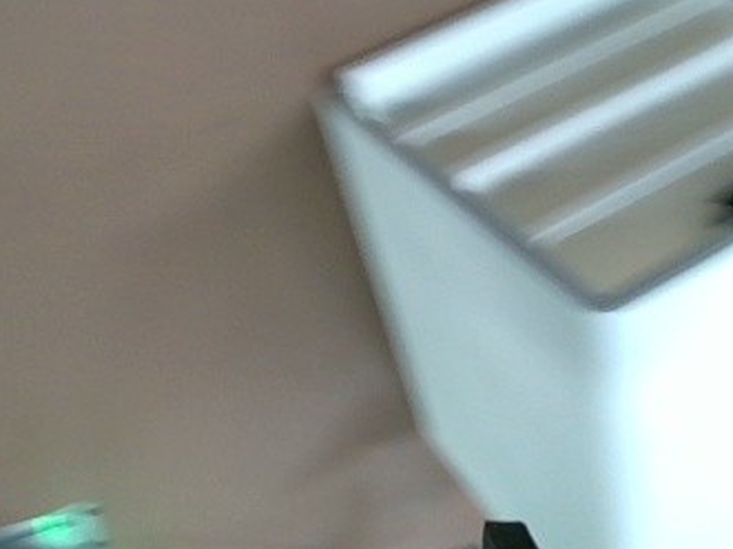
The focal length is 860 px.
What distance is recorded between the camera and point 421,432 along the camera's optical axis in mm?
812

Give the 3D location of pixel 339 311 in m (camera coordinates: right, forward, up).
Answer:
(-0.022, 0.687, -0.028)

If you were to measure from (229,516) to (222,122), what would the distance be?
1.208 feet

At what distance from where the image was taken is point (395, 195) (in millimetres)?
514

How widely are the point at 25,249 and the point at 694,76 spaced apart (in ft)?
1.377

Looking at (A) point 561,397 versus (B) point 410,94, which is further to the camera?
(B) point 410,94

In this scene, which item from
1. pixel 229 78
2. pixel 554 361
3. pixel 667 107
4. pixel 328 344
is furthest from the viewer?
pixel 328 344

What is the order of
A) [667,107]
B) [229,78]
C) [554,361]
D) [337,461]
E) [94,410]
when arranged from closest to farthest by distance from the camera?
[554,361] < [667,107] < [229,78] < [94,410] < [337,461]

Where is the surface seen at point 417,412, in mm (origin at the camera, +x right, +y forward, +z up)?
(44, 796, -124)

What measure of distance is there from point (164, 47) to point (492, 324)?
25.4cm

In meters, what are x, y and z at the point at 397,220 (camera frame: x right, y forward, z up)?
(0.018, 0.532, 0.034)

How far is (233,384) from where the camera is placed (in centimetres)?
67.3

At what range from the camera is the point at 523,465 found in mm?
548

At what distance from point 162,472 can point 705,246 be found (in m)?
0.468

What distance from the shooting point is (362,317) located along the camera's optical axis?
2.298 feet

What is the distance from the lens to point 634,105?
1.634ft

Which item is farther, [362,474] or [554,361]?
[362,474]

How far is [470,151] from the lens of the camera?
49.4cm

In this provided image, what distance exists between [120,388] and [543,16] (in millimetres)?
403

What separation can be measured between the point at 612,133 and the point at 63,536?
0.507m

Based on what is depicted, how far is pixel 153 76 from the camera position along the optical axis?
0.514m

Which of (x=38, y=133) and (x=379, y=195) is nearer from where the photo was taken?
(x=38, y=133)

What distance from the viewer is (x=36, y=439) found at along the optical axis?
0.612 metres
